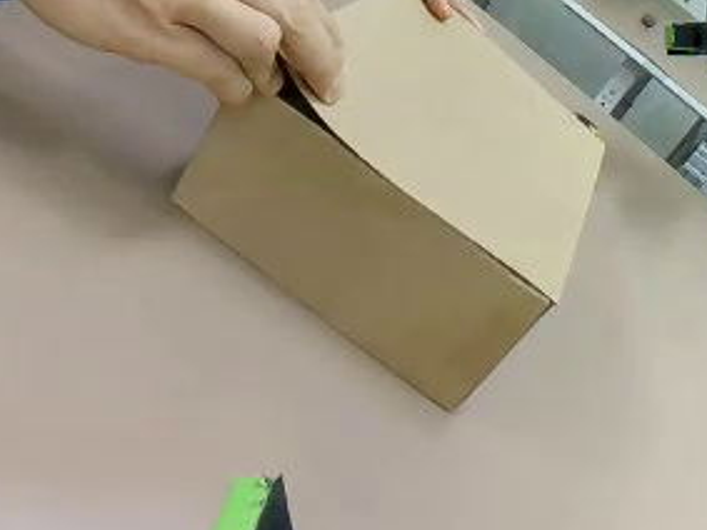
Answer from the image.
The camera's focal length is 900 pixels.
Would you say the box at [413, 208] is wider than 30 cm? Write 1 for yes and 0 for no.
0
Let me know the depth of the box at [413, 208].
Roughly 40.7 cm
